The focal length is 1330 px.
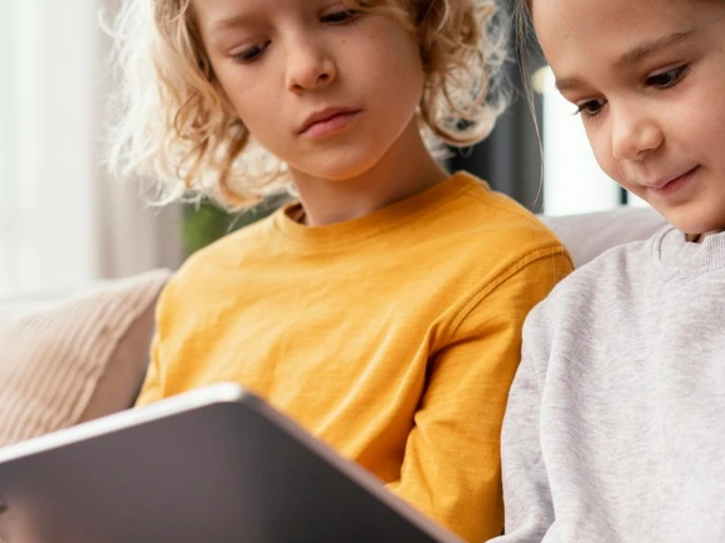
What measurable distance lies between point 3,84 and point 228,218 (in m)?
0.67

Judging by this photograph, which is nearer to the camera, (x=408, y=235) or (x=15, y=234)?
(x=408, y=235)

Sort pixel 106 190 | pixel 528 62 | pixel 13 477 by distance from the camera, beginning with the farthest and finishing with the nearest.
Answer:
pixel 106 190 > pixel 528 62 > pixel 13 477

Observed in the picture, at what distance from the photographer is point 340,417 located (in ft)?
3.82

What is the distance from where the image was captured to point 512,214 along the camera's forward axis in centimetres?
124

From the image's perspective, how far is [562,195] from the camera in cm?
387

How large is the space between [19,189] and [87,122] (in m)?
0.25

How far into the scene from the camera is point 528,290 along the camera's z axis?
1.14m

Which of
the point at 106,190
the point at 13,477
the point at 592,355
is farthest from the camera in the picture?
the point at 106,190

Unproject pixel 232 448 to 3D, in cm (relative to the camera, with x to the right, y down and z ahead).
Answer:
(-5, 7, 56)

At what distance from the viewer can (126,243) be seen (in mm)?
3337

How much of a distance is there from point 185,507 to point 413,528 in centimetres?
11

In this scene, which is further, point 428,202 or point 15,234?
point 15,234

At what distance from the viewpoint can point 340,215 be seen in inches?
54.2

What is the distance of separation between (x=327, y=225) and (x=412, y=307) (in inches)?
8.6

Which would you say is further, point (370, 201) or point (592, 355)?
point (370, 201)

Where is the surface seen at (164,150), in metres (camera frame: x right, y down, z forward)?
(-0.23, -0.14, 1.57)

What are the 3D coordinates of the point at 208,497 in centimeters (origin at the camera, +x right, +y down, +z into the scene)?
(-7, 10, 61)

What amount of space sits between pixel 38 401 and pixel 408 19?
0.59 m

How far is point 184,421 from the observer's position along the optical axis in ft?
1.80

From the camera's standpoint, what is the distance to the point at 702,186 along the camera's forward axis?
0.92m

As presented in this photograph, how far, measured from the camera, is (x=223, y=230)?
3308mm

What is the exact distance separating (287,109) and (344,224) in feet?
0.46
